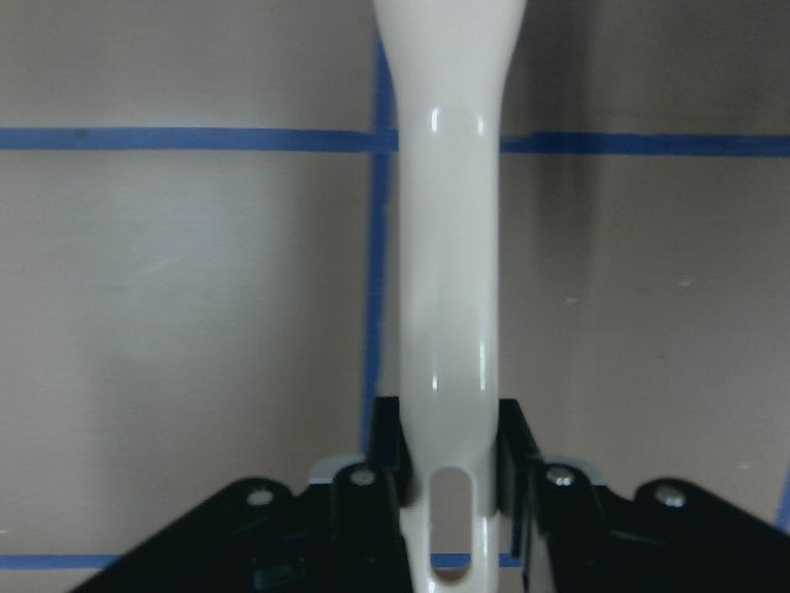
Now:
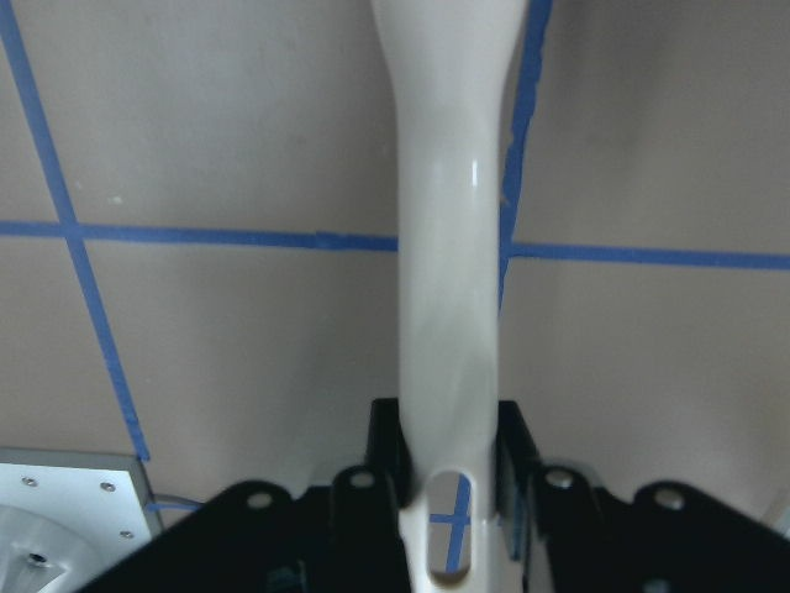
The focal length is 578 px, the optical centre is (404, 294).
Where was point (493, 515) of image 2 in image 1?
moved
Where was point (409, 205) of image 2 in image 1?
moved
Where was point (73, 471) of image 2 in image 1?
out of view
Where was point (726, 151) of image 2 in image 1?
hidden
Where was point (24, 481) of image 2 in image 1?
out of view
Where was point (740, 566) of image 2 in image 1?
on the gripper
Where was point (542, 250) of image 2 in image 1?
hidden
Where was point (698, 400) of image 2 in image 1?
out of view
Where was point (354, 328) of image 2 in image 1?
out of view
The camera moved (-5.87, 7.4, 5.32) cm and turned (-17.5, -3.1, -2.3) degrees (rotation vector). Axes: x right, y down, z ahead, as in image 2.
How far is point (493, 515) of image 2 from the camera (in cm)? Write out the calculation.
Same point in image 1: it moved, so can't triangulate
Depth: about 14.2 cm
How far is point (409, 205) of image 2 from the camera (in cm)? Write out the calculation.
Same point in image 1: it moved, so can't triangulate
Depth: about 13.8 cm
